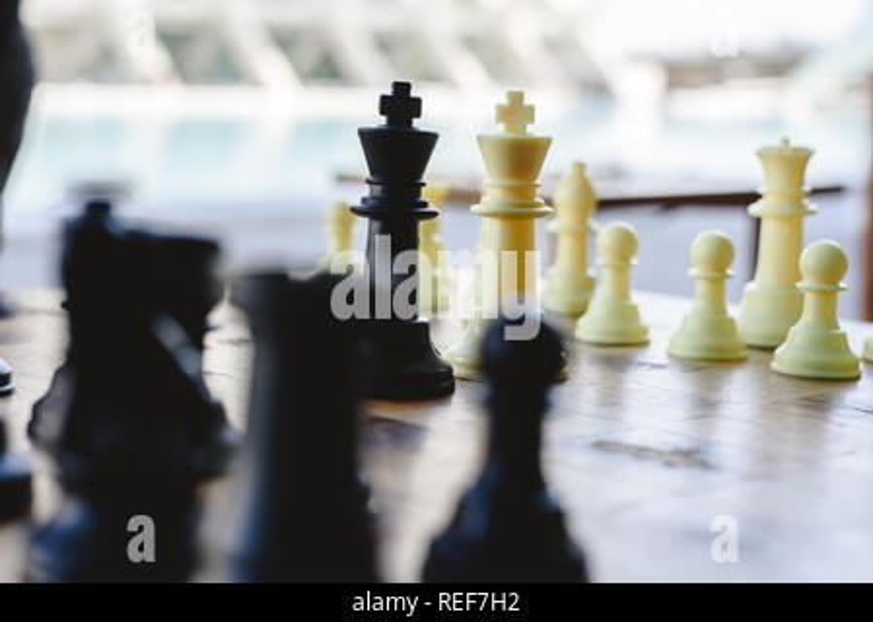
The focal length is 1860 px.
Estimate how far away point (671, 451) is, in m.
0.504
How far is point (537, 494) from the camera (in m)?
0.415
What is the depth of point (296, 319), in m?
0.404
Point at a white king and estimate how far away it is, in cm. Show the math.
Location: (506, 226)
Endpoints: (479, 378), (523, 94)
Span in pixels = sqrt((523 - 479)^2 + (378 - 94)^2) = 287 px
Physical span ≈ 9.4 cm
Distance = focal length * physical span / span in pixels = 1860 * 9.4 / 287 = 60.9 cm
